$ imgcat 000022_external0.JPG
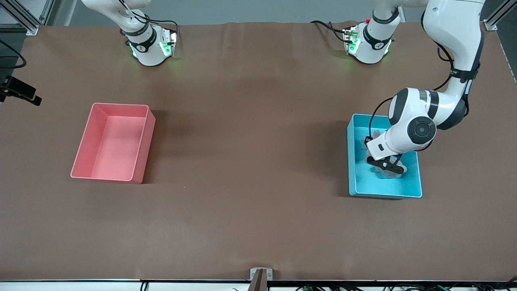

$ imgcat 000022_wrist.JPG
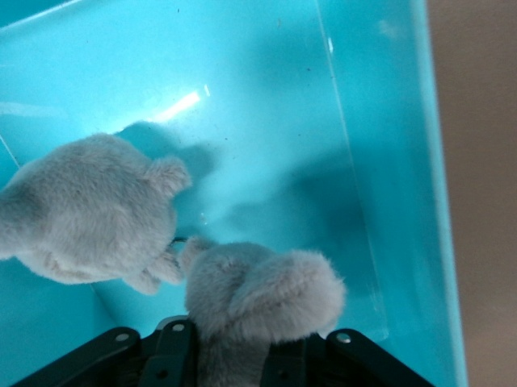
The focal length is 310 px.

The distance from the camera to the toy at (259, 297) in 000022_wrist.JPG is 0.113 m.
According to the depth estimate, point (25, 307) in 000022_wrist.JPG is 0.196 m from the camera.
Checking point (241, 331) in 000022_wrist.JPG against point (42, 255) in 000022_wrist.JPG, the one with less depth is point (241, 331) in 000022_wrist.JPG.
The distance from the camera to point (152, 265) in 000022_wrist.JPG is 0.190 m.
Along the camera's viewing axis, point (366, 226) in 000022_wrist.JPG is 0.224 m out.
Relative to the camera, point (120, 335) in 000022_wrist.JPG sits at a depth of 0.111 m.
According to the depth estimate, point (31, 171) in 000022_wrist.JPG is 0.147 m from the camera.
